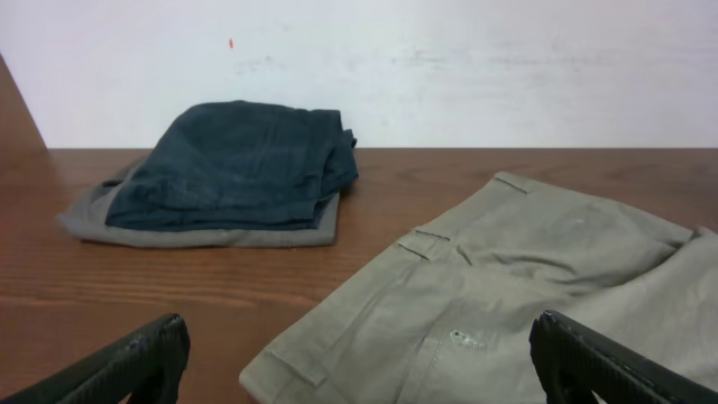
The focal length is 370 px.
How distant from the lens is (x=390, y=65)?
1.785ft

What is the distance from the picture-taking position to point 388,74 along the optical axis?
1.808ft

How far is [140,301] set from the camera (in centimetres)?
32.5

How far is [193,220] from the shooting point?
1.240 ft

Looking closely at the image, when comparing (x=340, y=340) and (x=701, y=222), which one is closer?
(x=340, y=340)

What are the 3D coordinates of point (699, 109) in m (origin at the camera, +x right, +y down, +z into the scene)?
(0.545, -0.150, 0.582)

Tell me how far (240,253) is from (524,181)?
38.7 centimetres

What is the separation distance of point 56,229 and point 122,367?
467 millimetres

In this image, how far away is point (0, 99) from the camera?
1.780 feet

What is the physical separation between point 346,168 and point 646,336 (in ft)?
1.08

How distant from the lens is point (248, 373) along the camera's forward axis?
25.0 centimetres

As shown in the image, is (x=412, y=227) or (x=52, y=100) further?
(x=52, y=100)

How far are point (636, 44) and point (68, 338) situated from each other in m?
0.76

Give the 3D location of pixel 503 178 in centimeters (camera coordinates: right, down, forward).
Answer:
(20.1, -3.4, 51.8)

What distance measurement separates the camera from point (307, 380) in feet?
0.82

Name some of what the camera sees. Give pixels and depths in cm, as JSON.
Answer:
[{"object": "shorts", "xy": [528, 291], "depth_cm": 31.4}]

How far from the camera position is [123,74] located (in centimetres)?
55.0

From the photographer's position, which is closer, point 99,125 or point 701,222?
point 701,222
